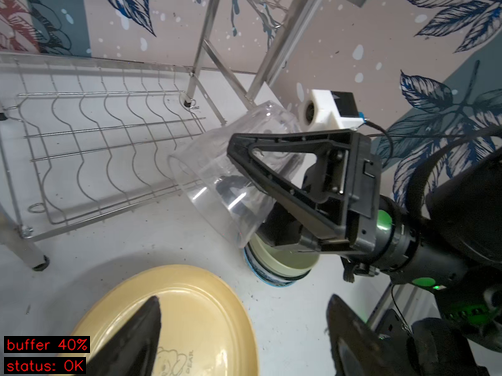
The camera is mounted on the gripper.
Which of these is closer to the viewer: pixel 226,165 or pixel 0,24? pixel 226,165
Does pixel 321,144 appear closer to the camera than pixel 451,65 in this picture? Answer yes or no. yes
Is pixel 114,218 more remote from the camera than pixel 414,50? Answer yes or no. no
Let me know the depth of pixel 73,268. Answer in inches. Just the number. 10.1
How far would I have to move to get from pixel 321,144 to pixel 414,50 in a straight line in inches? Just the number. 22.3
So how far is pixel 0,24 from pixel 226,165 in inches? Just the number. 21.0
